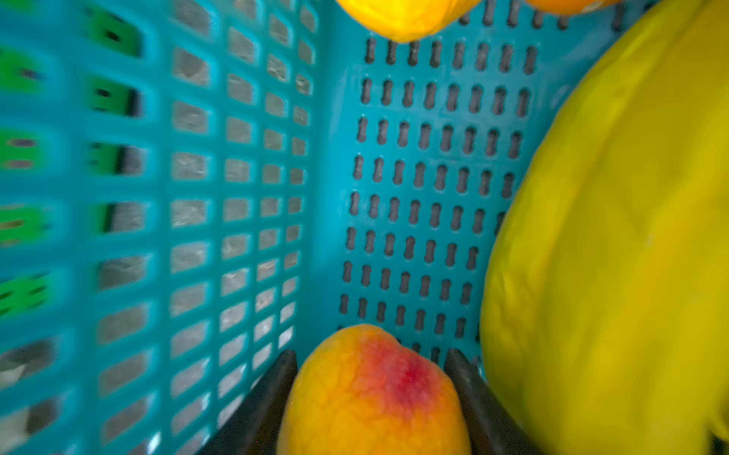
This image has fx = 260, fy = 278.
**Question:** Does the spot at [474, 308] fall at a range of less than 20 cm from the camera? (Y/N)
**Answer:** Y.

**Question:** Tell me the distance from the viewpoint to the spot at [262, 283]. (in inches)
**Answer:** 3.6 in.

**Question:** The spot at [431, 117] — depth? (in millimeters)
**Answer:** 106 mm.

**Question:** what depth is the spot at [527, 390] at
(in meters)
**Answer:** 0.064 m.

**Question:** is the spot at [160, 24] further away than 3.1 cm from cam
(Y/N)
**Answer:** Y.

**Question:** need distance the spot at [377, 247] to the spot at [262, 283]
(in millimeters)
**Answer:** 50 mm.

